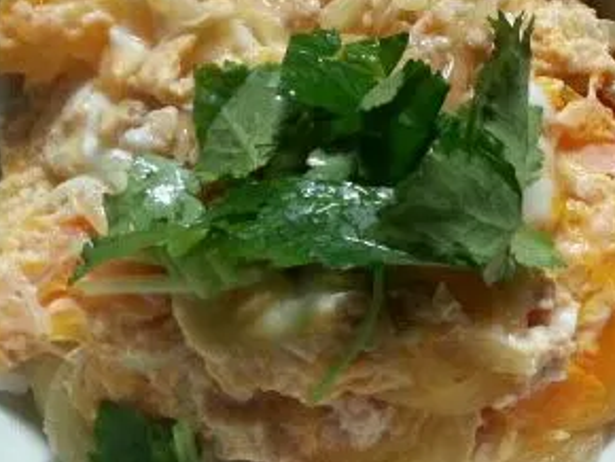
Along its longest axis, how long is the green garnish near <338, 172>, in centimetres? A rough figure will do. Leave out the unit.
=> 8
At what distance from the camera does the scrambled egg topping appear, in centimetres? A rough figure will do. Leave out the unit.
=> 35
How far is the green garnish near <338, 172> from the scrambled egg topping near <261, 346>, in centimetres? A rough figure will do. Leave out the unit.
=> 3
